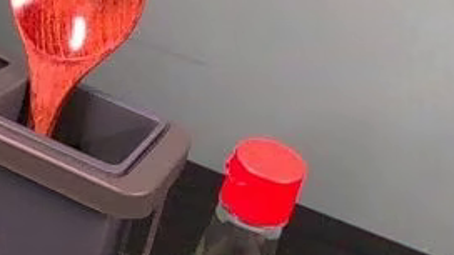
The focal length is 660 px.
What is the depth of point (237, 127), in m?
0.891
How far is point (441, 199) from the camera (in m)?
0.838
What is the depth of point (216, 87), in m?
0.878
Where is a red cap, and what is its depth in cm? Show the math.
Pixel: (266, 170)
Opposite edges: (246, 224), (275, 142)
Span in the image = √((275 − 246)² + (224 − 142)²) = 87 px
Actual span ≈ 3.5 cm
Distance from the camera = focal length × actual span ÷ span in the image = 660 × 3.5 ÷ 87 = 26.6 cm
